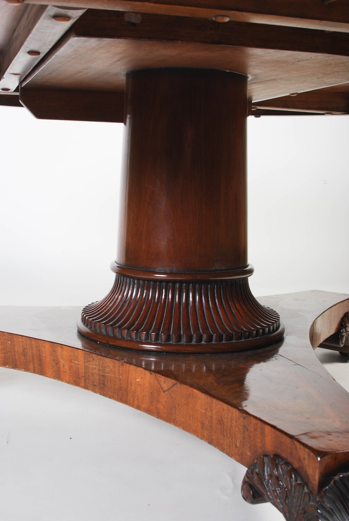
What size is the cylindrical column pedestal along its longest edge (meters)? Digits only.
Answer:
0.44
What depth does the camera see the fluted carving at (meters)? Digits only.
Answer:
1.41
I'm curious how long the fluted carving is. I need it in meters. Digits only.
Answer:
0.30
So how far away from us is the cylindrical column pedestal in this picture (meters)? Digits only.
Answer:
1.40
